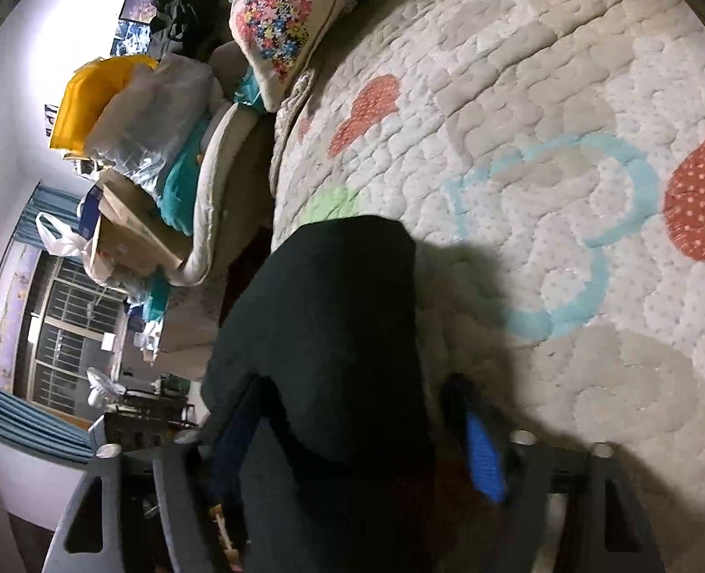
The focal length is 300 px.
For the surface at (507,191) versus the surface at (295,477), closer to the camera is the surface at (295,477).
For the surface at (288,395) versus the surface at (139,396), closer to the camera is the surface at (288,395).
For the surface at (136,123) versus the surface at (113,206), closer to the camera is the surface at (136,123).
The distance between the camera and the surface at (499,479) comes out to 2.3 inches.
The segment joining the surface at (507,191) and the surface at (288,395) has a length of 4.9 inches.
